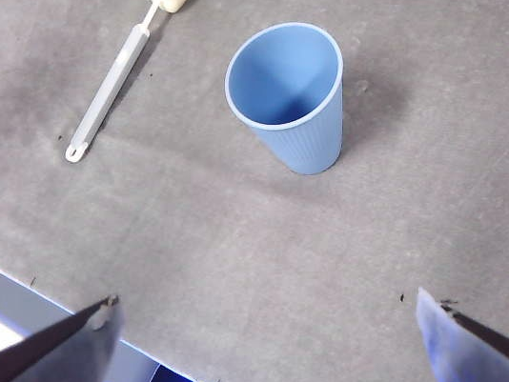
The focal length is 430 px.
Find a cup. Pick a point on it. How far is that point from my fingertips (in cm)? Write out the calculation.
Where the fingertips would meet: pixel (274, 307), depth ≈ 13.4 cm
Cup: pixel (282, 80), depth ≈ 35.2 cm
Forward = object depth - fingertip depth = 35.2 - 13.4 = 21.8 cm
Right of the fingertips ≈ 0.7 cm
Down from the fingertips ≈ -14.4 cm
Distance = sqrt(forward^2 + right^2 + down^2) = sqrt(21.8^2 + 0.7^2 + (-14.4)^2) = 26.1 cm
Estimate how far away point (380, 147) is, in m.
0.37
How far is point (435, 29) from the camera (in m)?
0.39
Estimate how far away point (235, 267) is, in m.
0.38
